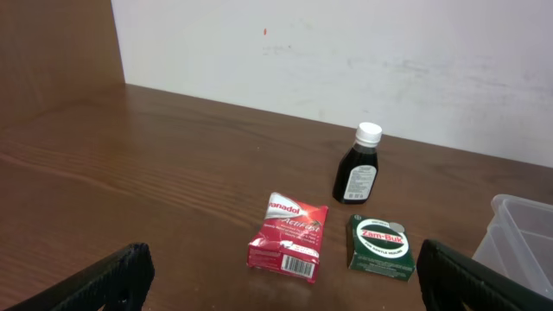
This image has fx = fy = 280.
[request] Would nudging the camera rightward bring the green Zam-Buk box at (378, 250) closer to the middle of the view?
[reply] yes
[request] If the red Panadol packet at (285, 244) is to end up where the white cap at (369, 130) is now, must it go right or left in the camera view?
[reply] right
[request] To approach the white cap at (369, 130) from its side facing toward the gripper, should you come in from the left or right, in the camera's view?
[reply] left
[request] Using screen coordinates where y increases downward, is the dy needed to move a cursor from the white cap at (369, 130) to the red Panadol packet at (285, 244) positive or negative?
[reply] positive
